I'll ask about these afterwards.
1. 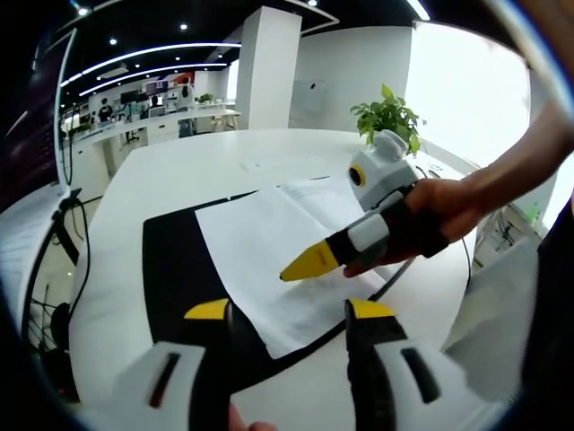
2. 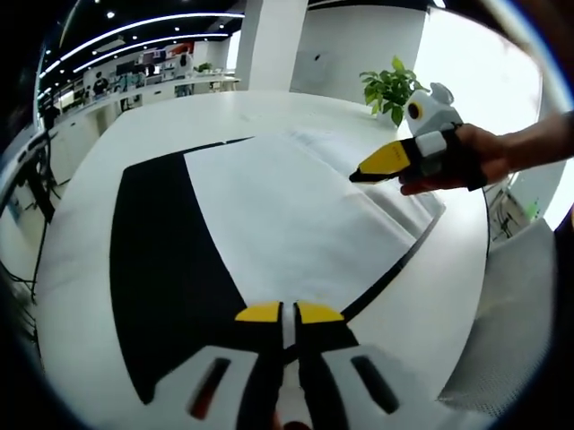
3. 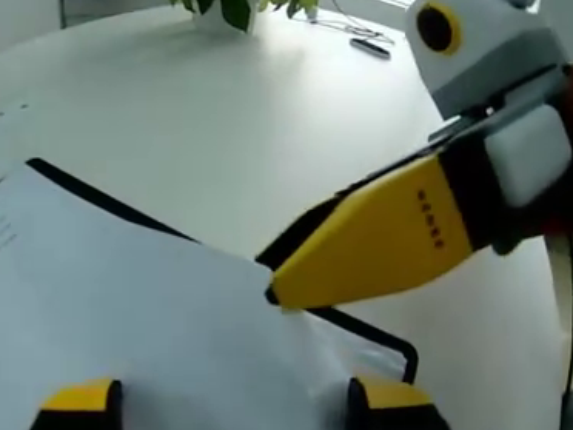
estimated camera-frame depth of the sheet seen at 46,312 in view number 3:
12.0 centimetres
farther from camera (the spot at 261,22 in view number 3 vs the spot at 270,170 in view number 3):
the spot at 261,22 in view number 3
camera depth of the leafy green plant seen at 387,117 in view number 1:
75.0 centimetres
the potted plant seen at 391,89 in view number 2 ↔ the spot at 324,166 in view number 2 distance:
74.3 centimetres
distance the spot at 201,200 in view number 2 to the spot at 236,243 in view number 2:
7.2 centimetres
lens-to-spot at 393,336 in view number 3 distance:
15.7 centimetres
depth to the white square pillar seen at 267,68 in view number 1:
215.0 centimetres
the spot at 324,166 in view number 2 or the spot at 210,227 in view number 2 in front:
the spot at 210,227 in view number 2
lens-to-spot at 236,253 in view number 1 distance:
25.9 centimetres
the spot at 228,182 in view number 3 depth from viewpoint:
22.8 centimetres
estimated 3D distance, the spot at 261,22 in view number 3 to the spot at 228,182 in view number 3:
77.8 centimetres
